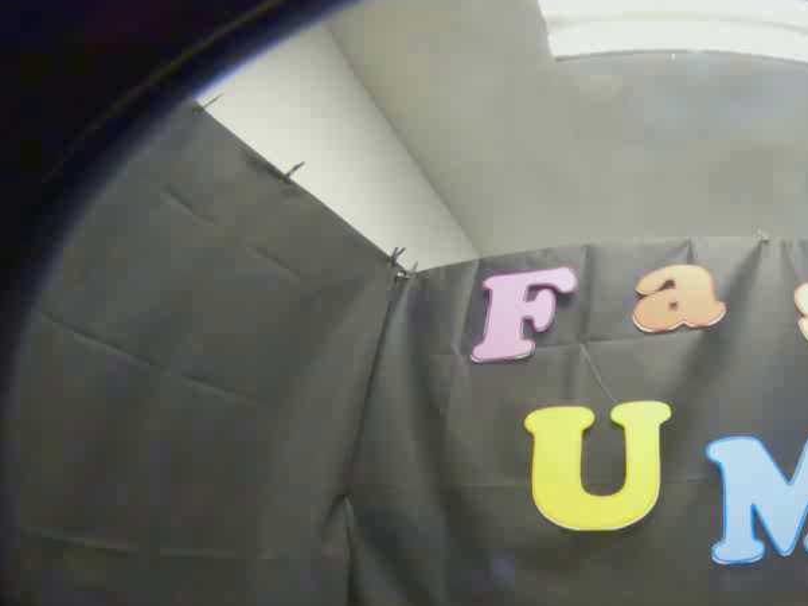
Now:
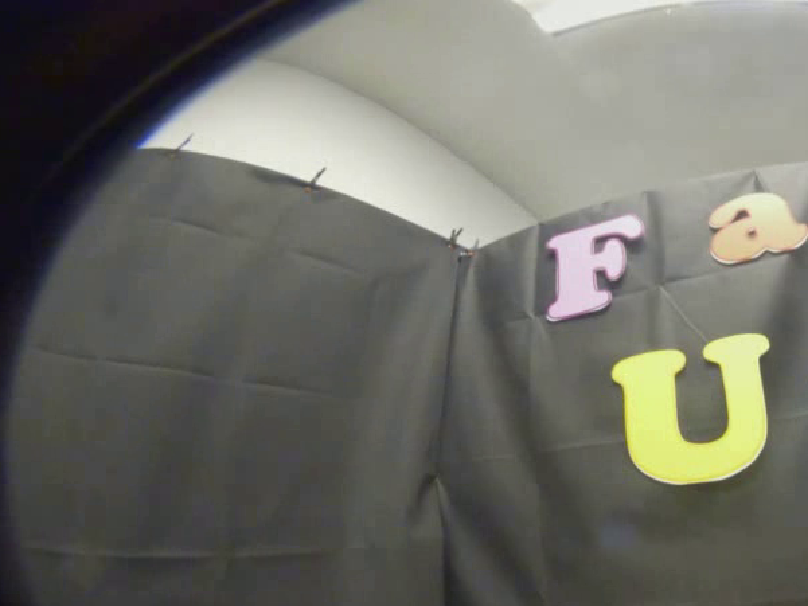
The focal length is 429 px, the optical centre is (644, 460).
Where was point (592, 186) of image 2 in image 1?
[537, 227]
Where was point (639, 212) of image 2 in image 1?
[575, 266]
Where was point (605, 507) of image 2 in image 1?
[506, 542]
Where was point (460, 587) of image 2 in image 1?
[363, 605]
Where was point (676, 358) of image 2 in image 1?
[586, 415]
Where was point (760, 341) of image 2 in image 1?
[663, 409]
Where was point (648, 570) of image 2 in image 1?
[541, 603]
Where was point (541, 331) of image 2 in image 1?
[463, 369]
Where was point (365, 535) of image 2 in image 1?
[279, 547]
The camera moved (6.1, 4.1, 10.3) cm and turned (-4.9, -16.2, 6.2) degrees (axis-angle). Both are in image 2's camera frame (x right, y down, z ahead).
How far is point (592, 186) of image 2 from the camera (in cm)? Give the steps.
Same point in image 1: (537, 227)
Lens distortion: too large to triangulate
Depth ≈ 208.9 cm
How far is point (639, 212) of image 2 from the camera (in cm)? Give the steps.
Same point in image 1: (575, 266)
Lens distortion: too large to triangulate
Depth ≈ 106.7 cm
